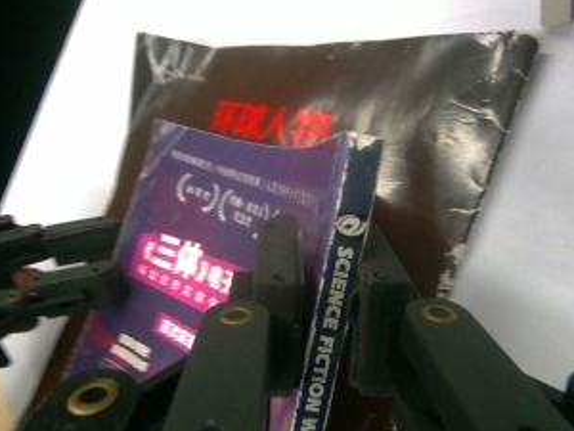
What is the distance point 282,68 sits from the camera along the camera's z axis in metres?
0.19

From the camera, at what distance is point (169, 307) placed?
0.626ft

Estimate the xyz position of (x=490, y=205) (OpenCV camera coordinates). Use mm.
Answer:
(62, -3, 128)

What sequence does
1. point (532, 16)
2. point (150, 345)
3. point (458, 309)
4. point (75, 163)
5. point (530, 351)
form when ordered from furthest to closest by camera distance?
point (75, 163), point (150, 345), point (532, 16), point (530, 351), point (458, 309)

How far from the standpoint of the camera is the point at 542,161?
12.3 centimetres

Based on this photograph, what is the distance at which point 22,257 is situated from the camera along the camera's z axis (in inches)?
8.82

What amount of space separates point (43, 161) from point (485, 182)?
0.37 meters

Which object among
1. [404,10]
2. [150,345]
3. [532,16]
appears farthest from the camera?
[150,345]

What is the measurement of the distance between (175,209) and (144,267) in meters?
0.03

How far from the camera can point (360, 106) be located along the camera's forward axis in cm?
16.4

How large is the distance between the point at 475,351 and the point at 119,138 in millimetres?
278

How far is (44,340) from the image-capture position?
28.1 centimetres

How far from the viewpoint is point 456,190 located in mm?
135

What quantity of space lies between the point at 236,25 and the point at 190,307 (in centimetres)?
15.8

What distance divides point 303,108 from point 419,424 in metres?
0.14

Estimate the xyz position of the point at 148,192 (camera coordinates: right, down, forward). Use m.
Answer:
(-0.075, -0.012, 0.221)

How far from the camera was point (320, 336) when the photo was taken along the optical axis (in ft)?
0.28

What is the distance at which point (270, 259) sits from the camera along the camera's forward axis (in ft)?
0.29

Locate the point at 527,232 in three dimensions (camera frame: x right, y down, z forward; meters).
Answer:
(0.069, 0.005, 0.121)

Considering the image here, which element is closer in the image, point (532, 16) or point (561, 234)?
point (561, 234)

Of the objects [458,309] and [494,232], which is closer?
[458,309]

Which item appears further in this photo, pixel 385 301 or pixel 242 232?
pixel 242 232

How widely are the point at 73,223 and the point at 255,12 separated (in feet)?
0.51
